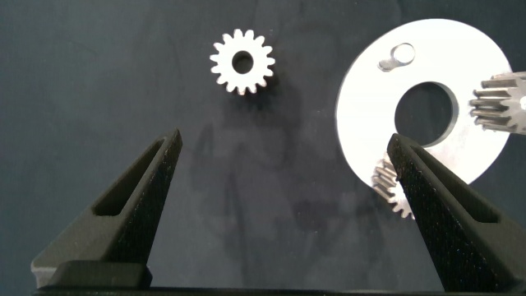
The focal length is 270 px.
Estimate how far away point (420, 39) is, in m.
0.192
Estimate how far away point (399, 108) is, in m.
0.207
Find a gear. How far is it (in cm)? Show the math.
Position in the image: (242, 44)
Endpoints: (229, 34), (256, 89)
Span in pixels = sqrt((256 - 229)^2 + (89 - 34)^2) = 61 px
Real span: about 3.9 cm
Depth = focal length * real span / span in pixels = 270 * 3.9 / 61 = 17.3 cm
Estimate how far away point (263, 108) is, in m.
0.205
